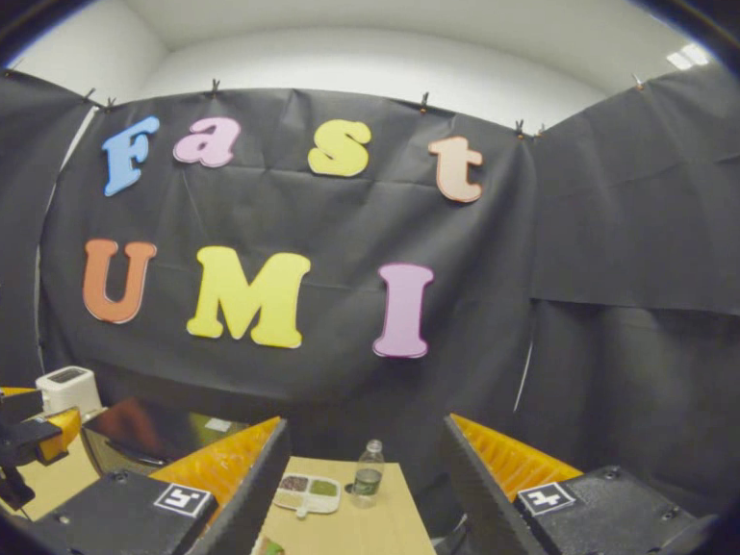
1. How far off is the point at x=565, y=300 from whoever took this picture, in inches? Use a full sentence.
The z-distance from the camera to the point at x=565, y=300 is 29.8 inches.
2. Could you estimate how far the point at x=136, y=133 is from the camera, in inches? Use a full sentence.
Seen from the camera, the point at x=136, y=133 lies at a depth of 30.4 inches.
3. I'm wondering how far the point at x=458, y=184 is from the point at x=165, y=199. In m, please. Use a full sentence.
From the point at x=165, y=199 to the point at x=458, y=184 it is 0.938 meters.
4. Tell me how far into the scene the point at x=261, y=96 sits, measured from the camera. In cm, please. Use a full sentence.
In camera coordinates, the point at x=261, y=96 has a depth of 89.0 centimeters.
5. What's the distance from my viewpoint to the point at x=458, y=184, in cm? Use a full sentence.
In camera coordinates, the point at x=458, y=184 has a depth of 93.8 centimeters.
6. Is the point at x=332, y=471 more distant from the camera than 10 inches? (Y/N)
Y.
